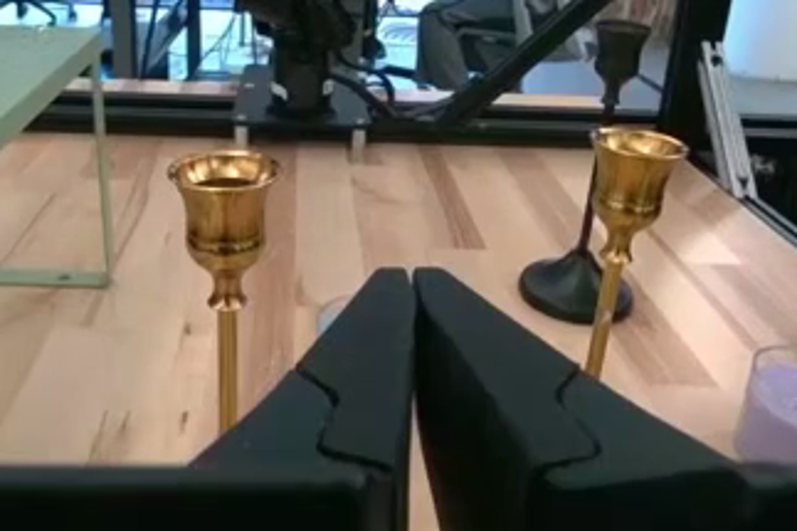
how far do I still have to push forward to be even with the gold candle stick holder located at (223,179)
=> Roughly 5 inches
Operator question: is the gold candle stick holder located at (223,179) on the right of the gripper? True or false?
=> False
